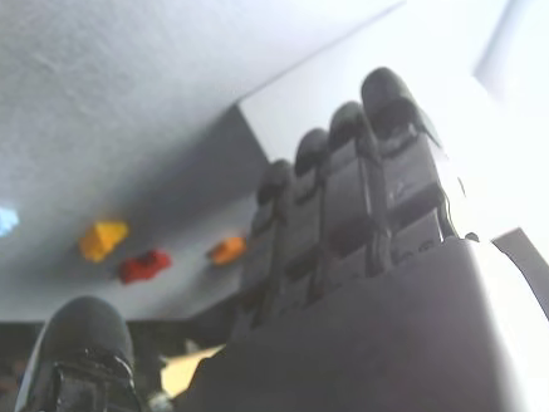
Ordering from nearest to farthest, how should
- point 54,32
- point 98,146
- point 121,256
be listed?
1. point 54,32
2. point 98,146
3. point 121,256

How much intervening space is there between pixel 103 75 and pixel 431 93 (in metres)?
0.20

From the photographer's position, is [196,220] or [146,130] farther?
[196,220]

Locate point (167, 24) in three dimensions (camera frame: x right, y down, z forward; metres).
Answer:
(-0.055, -0.093, 0.221)

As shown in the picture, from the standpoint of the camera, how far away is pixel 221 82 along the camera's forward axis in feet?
0.92

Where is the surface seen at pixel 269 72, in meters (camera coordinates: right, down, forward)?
(-0.004, -0.092, 0.294)

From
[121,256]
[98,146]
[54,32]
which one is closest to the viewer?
[54,32]

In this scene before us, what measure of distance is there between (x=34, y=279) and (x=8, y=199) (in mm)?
153

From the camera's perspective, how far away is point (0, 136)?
0.754 feet

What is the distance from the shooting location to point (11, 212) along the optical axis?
28.8 centimetres

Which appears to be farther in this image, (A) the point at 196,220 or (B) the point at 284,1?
(A) the point at 196,220

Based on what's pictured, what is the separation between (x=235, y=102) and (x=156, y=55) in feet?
0.26

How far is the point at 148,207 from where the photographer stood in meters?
0.38

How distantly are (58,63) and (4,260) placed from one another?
0.701 ft

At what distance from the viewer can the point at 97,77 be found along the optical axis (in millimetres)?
227

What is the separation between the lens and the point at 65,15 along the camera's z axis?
190mm

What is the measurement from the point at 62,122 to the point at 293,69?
6.15 inches

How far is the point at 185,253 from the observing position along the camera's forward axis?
535 mm

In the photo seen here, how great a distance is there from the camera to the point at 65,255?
0.39m

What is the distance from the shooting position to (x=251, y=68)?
282 millimetres

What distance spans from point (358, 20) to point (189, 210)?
23.7 centimetres

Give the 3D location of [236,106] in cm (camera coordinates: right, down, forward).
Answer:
(-2.8, -7.3, 31.1)

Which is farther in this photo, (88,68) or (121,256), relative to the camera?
(121,256)
